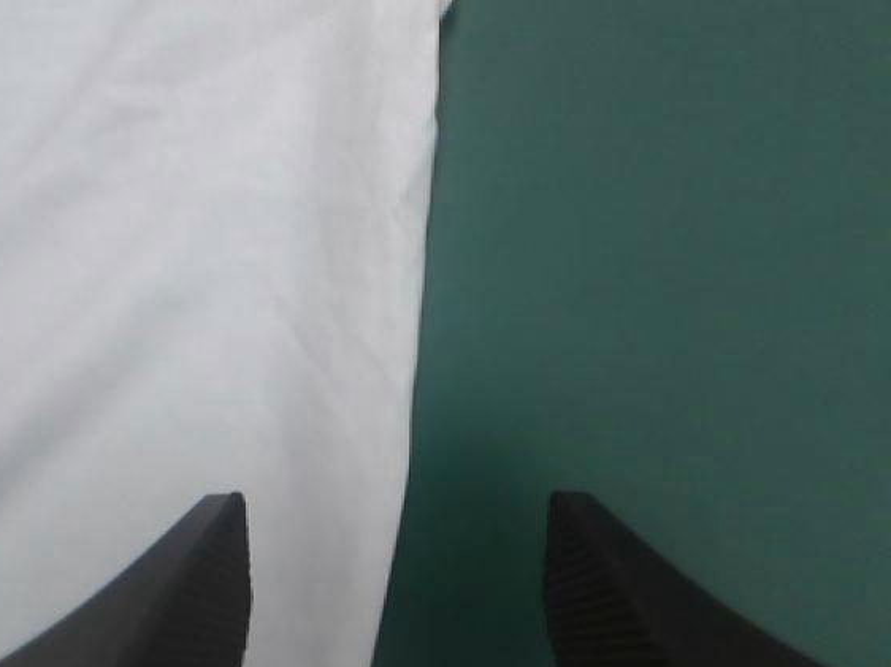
Q: what sideways move puts the gripper in line with the cover seen at (194,317) (cm)?
A: 4.8 to the left
Q: Is the T-shirt seen at (146,285) inside 6.7 cm of the manipulator's finger tips? Yes or no?
A: No
